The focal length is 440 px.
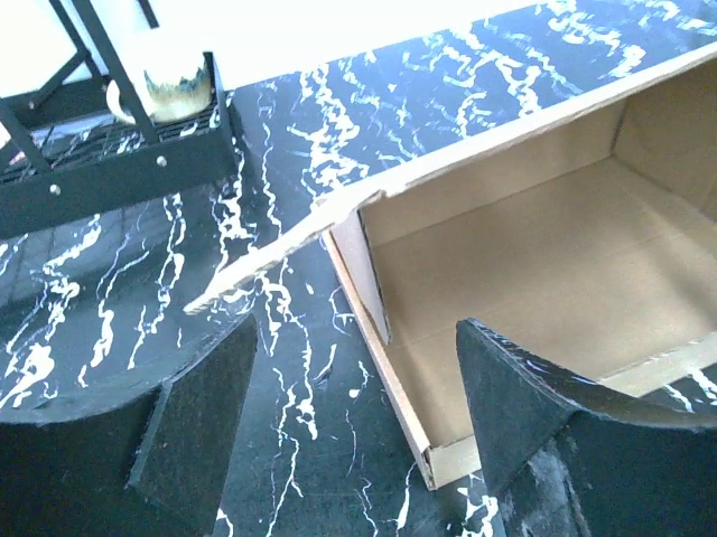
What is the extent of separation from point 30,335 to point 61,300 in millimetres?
36

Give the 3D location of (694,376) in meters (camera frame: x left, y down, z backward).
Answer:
(-0.183, 0.057, -0.237)

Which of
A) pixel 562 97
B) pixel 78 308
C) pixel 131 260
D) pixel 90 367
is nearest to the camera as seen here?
pixel 90 367

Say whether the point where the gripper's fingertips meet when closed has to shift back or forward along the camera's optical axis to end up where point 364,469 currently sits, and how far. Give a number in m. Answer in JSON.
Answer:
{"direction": "forward", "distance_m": 0.089}

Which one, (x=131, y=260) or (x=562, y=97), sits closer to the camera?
(x=131, y=260)

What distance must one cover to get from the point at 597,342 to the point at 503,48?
0.424m

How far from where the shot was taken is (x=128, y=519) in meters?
0.074

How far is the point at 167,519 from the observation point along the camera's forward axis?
0.086 metres

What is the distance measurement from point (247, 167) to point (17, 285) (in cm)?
24.4

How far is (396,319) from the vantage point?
11.74 inches

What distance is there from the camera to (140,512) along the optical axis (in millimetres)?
76

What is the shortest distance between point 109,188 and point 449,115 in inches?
13.36

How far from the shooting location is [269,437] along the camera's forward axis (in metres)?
0.262

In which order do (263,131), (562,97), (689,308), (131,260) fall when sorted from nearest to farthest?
(689,308), (131,260), (562,97), (263,131)

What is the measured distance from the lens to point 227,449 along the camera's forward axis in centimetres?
12.4

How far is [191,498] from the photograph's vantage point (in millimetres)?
97

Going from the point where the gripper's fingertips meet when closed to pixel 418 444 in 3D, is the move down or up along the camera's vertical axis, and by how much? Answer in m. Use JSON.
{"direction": "down", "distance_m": 0.052}

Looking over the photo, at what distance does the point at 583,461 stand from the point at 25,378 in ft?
1.290

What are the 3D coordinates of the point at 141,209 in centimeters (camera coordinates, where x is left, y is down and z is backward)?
(22.6, -6.5, -45.0)

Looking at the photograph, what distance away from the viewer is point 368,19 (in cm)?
61.1

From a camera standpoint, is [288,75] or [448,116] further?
[288,75]

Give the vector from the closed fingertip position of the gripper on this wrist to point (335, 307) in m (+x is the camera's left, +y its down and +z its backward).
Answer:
(0.016, 0.006, -0.168)

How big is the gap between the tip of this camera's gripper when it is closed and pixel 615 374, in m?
0.123

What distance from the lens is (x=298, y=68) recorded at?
2.000 ft

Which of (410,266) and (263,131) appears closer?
(410,266)

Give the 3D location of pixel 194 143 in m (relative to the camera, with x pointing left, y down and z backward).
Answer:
(0.149, -0.116, -0.392)

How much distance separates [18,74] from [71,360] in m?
0.466
